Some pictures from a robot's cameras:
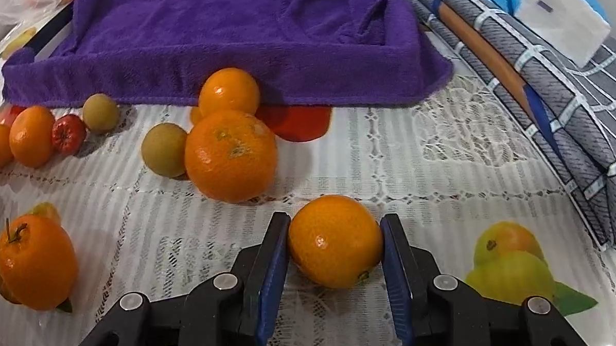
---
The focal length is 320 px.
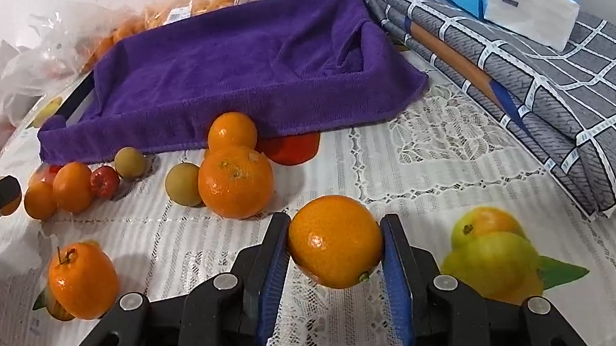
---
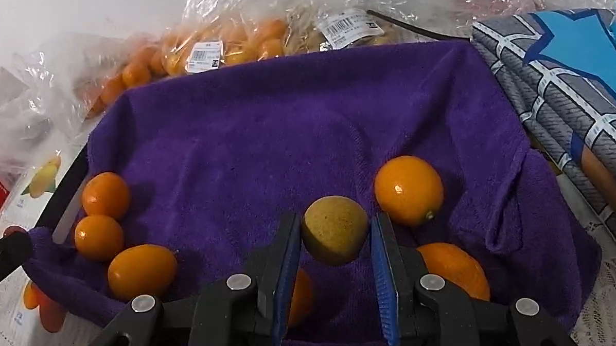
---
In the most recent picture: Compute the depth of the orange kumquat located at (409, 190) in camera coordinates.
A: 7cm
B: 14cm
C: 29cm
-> B
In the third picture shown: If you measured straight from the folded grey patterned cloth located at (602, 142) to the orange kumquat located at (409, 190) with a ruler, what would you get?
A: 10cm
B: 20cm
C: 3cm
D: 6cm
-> A
